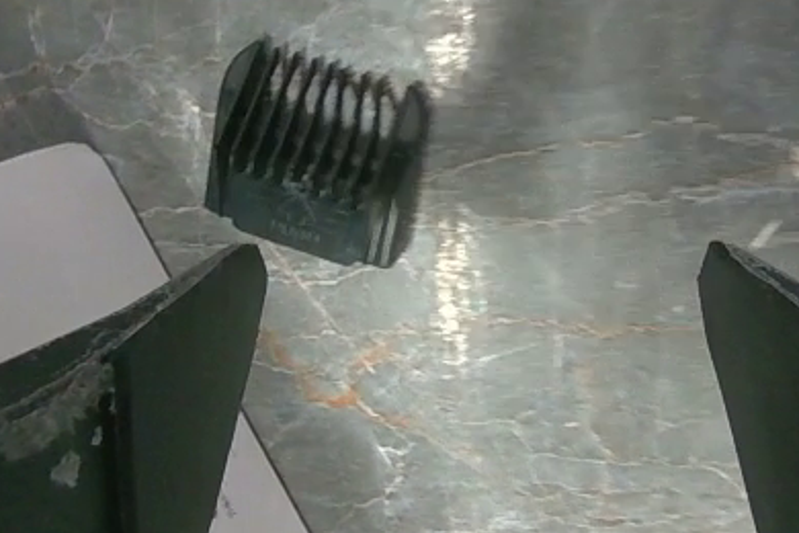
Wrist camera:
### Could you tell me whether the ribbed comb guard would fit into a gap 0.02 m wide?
no

